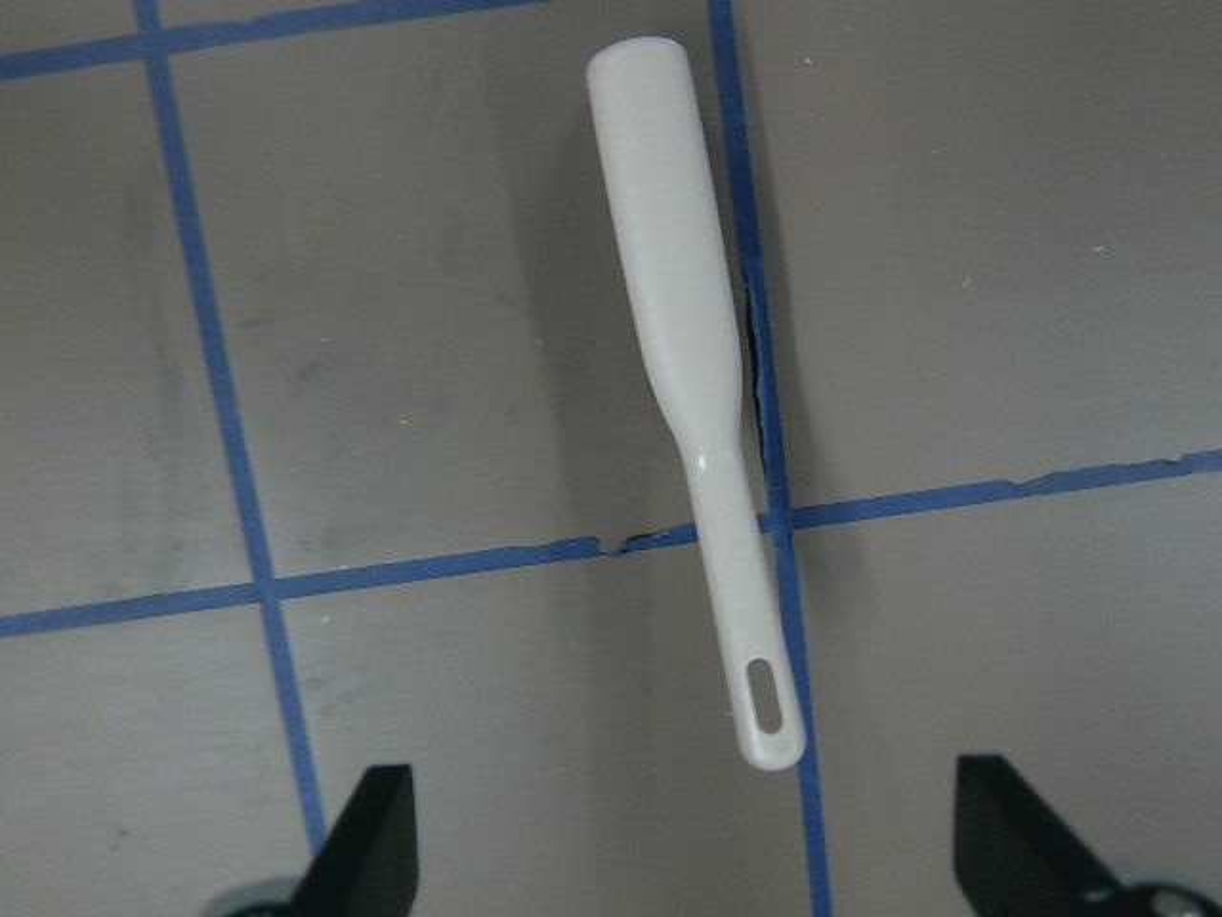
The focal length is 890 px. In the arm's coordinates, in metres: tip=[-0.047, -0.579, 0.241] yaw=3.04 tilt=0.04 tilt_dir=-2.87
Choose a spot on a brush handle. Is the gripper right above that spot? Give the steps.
Brush handle: pixel (642, 94)
Going straight down, the gripper lands at: (627, 540)
Offset right in the image: about 0.007 m
Offset up in the image: about 0.177 m
Image right, in the arm's axes = (cos(yaw), sin(yaw)) = (cos(3.04), sin(3.04)) = (-0.995, 0.101)
Image up, in the arm's axes = (-sin(yaw), cos(yaw)) = (-0.101, -0.995)
Move = offset right * image right + offset up * image up = 0.007 * (-0.995, 0.101) + 0.177 * (-0.101, -0.995) = (-0.025, -0.175) m
Target = tip + move = (-0.047, -0.579) + (-0.025, -0.175) = (-0.072, -0.754) m
Length of the move = sqrt((-0.025)^2 + (-0.175)^2) = 0.177 m
Lined up (within 0.02 m)? 0.177 >= 0.02, so no
